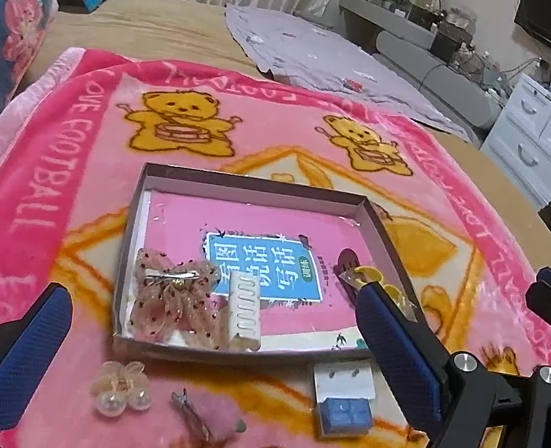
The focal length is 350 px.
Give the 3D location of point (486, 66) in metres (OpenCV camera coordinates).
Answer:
(1.354, -0.898, 1.722)

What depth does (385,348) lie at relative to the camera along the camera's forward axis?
0.316 ft

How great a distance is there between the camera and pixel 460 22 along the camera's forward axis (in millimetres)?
1891

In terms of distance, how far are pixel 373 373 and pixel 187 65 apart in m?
0.642

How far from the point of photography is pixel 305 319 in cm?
34.3

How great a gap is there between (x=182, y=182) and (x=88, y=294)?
0.181 meters

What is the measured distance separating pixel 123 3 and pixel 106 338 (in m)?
1.335

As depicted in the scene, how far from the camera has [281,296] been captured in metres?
0.355

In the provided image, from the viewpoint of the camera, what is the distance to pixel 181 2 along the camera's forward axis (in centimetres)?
129.5

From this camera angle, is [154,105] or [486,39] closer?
[154,105]

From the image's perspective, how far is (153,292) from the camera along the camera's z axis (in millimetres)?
273

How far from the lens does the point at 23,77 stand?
50.7cm

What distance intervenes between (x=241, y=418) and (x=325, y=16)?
10.352ft

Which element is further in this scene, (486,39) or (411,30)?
(411,30)

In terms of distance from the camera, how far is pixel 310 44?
128.3cm

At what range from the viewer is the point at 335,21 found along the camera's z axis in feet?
8.970

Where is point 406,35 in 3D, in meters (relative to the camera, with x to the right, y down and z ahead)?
(0.978, -1.262, 2.080)

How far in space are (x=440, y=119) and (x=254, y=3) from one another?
2067mm

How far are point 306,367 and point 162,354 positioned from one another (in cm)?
12.8

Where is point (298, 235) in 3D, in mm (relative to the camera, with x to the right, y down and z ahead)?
(29, 15, 431)

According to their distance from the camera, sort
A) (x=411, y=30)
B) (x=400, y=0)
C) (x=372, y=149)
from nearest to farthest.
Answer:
(x=372, y=149) → (x=411, y=30) → (x=400, y=0)

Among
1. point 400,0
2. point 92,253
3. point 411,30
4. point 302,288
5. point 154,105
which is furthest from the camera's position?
point 400,0
